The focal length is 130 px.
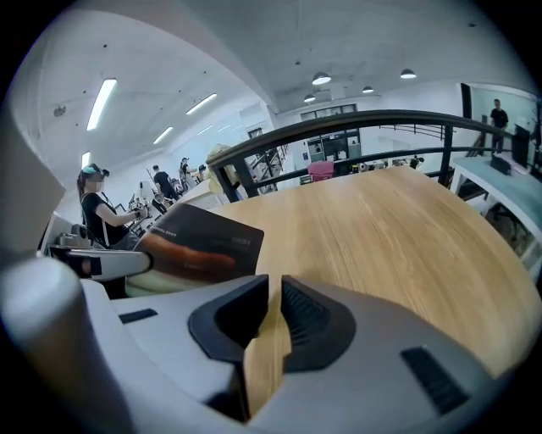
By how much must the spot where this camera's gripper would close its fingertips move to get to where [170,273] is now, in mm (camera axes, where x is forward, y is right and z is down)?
(18, -124, 23)

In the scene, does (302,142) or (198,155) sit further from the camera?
(302,142)

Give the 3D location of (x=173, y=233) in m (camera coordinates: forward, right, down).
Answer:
(0.145, -0.138, 0.028)

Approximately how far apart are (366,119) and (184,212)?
755 mm

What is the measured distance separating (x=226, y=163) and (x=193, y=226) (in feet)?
1.933

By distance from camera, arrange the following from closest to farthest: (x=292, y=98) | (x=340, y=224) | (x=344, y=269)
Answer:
(x=344, y=269) < (x=340, y=224) < (x=292, y=98)

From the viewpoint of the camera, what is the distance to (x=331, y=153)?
5.923 metres

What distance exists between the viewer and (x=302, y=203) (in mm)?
449

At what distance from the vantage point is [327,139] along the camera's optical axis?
18.082 feet

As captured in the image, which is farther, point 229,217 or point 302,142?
point 302,142

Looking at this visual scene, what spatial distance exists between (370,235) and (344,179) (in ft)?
1.070

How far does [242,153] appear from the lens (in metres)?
0.608

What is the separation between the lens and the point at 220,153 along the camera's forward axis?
625 mm

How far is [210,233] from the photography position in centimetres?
17.2

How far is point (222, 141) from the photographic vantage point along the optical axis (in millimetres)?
4572

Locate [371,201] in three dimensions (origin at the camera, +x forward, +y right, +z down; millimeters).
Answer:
(337, 299, -36)

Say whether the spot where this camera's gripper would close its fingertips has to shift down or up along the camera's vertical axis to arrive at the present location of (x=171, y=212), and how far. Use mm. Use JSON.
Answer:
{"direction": "up", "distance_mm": 54}

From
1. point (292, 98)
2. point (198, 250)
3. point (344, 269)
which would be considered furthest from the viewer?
point (292, 98)

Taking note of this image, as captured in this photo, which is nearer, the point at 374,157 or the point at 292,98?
the point at 374,157

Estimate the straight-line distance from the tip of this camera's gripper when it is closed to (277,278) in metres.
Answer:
0.161

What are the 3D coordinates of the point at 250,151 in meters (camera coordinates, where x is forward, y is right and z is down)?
(0.602, -0.124, -0.313)

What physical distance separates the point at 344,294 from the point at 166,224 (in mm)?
215

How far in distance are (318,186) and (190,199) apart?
49.32 inches

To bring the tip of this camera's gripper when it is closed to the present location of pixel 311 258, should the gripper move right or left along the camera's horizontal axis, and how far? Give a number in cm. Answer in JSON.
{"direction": "right", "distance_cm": 8.6}

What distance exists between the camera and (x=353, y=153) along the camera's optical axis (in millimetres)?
5621

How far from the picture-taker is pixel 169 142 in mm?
4344

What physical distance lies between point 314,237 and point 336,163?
19.38 inches
